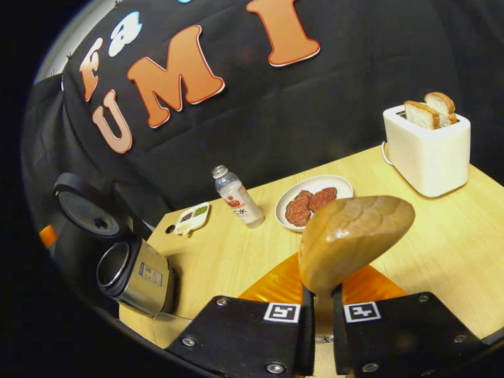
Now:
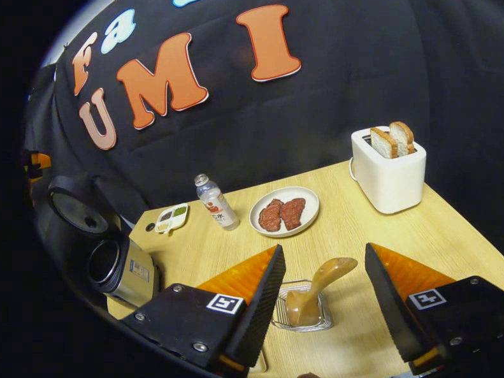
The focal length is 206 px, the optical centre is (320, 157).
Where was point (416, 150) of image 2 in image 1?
[458, 120]
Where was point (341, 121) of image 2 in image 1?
[368, 103]
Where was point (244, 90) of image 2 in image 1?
[262, 77]
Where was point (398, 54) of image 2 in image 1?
[417, 32]
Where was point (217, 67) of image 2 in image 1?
[231, 56]
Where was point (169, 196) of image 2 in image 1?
[190, 195]
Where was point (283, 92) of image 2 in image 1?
[303, 76]
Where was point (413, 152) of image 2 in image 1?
[456, 122]
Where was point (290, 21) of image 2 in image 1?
[302, 5]
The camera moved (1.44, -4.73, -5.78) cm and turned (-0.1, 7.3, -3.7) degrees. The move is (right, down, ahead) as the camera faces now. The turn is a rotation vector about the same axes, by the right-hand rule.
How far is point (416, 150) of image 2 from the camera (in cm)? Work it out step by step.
In image 1: (458, 120)
Lens distortion: too large to triangulate
Depth ≈ 42.4 cm
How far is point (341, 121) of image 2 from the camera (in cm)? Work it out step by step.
In image 1: (368, 103)
Lens distortion: too large to triangulate
Depth ≈ 72.9 cm
